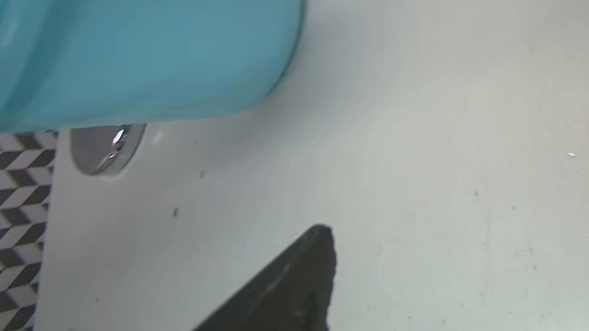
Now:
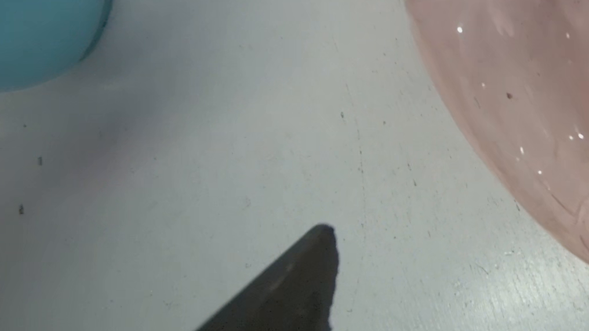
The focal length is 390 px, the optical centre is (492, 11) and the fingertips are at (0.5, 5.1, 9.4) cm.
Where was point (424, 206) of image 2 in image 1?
[541, 290]
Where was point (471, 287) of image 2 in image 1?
out of view
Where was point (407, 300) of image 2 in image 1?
out of view
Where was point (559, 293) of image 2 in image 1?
out of view
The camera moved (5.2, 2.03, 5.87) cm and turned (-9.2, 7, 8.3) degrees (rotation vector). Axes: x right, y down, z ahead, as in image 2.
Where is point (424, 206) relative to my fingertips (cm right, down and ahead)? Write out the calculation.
In image 1: (541, 290)
Lens distortion: small
Corrected for the turn = (541, 290) rotated by (9.2, -7, -8.3) degrees = (522, 196)
Disparity in x = 522 - 424 = 98 px
Pixels from centre = 522 - 492 = 30 px
Depth = (focal length * move right - pixels from centre * move ahead) / disparity = (390 * 5.2 - 30 * 5.87) / 98 = (2028 - 176.1) / 98 = 1851.9 / 98 = 18.9 cm
Right of the camera ~ -3.4 cm
Down from the camera ~ 8.8 cm
Offset = (right, down, depth) - fingertips = (-3.4, 8.8, 18.9) - (0.5, 5.1, 9.4) = (-3.9, 3.7, 9.5) cm
Between the fingers? no
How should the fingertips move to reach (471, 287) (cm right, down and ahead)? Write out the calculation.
In image 1: out of view, so can't triangulate
Depth ~ 18.3 cm
Right of the camera ~ -1.1 cm
Down from the camera ~ 12.1 cm
Offset = (right, down, depth) - fingertips = (-1.1, 12.1, 18.3) - (0.5, 5.1, 9.4) = (-1.6, 7.0, 8.9) cm
Between the fingers? no
